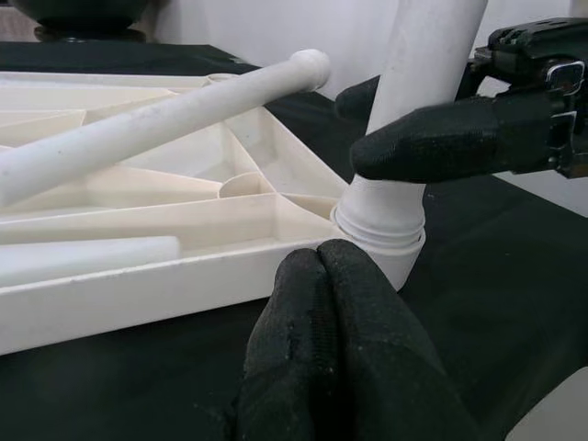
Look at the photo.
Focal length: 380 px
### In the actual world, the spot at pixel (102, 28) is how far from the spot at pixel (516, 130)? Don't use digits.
One hundred one centimetres.

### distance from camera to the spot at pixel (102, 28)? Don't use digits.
Eighty-six centimetres.

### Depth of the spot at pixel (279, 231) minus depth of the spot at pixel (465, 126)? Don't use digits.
Twelve centimetres.

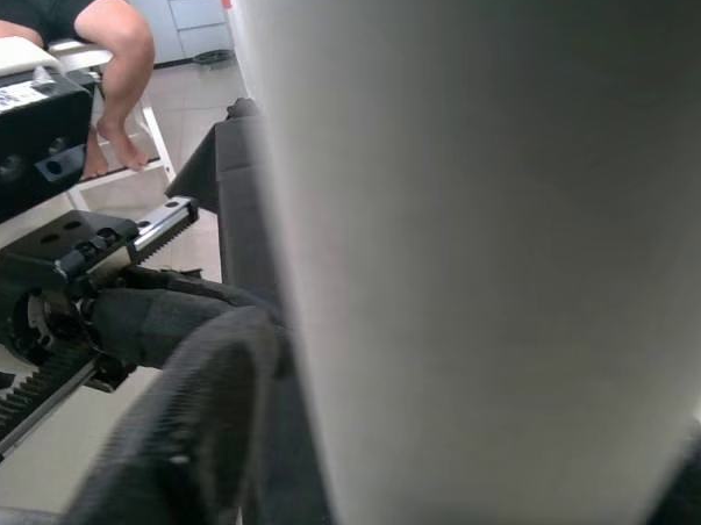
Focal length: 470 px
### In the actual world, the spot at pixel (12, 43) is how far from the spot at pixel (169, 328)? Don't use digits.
Nine centimetres.

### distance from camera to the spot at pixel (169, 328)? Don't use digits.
Thirteen centimetres.

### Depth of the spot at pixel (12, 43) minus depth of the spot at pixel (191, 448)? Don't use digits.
Six centimetres.

